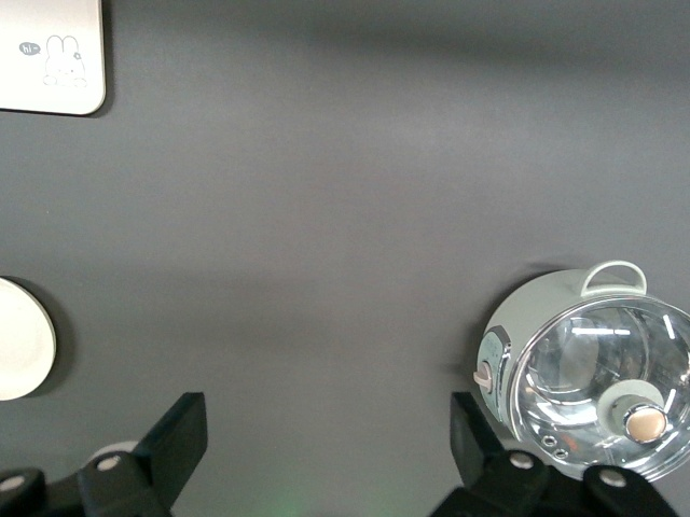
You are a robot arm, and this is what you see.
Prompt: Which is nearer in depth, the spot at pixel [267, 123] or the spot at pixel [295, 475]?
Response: the spot at pixel [267, 123]

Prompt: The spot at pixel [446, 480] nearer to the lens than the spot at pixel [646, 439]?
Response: no

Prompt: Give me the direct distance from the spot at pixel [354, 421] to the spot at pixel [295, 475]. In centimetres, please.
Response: approximately 13.6 cm

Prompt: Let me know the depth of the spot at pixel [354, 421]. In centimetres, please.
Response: approximately 64.2 cm

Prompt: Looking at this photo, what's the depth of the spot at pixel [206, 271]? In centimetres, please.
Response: approximately 60.3 cm

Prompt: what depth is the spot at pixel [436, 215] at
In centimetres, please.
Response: approximately 57.3 cm

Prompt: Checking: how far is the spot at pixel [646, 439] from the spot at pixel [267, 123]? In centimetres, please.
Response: approximately 56.6 cm

